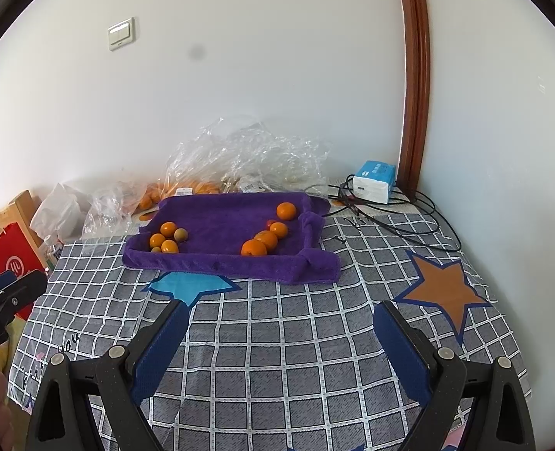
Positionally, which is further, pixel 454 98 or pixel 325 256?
pixel 454 98

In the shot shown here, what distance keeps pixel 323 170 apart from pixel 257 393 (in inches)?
20.14

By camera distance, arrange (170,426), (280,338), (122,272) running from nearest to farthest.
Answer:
(170,426)
(280,338)
(122,272)

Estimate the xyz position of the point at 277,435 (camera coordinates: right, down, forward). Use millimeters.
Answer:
(-1, 219, 178)

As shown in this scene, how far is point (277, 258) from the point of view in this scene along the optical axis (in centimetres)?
35.3

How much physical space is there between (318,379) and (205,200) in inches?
17.26

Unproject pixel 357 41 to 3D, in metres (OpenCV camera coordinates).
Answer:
(0.207, -0.489, 0.466)

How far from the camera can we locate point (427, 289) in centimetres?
31.1

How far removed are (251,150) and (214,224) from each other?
22.3 cm

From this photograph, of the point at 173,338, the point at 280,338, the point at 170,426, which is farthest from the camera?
the point at 280,338

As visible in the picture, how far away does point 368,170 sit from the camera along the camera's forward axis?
1.825 ft

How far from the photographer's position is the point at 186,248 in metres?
0.430

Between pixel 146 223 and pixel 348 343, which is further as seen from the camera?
pixel 146 223

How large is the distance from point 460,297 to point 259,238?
0.354 m

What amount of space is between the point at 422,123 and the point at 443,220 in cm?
27.3

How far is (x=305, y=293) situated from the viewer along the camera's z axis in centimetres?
33.5

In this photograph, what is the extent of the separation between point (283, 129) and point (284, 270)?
410 millimetres

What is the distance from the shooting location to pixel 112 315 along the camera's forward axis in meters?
0.302

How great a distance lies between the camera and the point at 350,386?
0.704 ft

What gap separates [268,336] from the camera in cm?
28.3

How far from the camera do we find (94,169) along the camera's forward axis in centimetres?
61.2

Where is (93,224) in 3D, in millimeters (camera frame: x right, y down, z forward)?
(-463, -10, 471)
